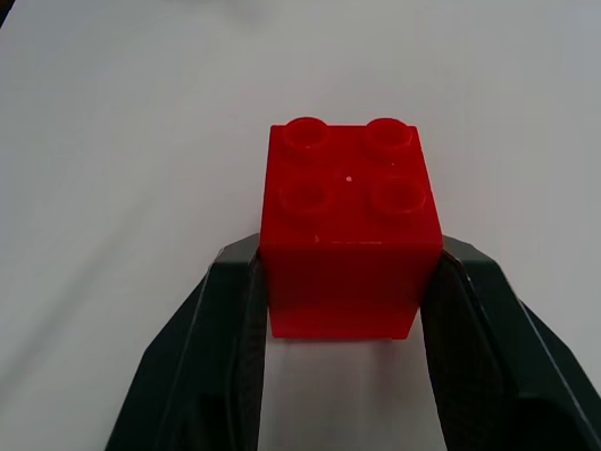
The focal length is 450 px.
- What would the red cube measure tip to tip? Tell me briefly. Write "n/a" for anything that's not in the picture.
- The longest side of the red cube is approximately 1.8 inches.
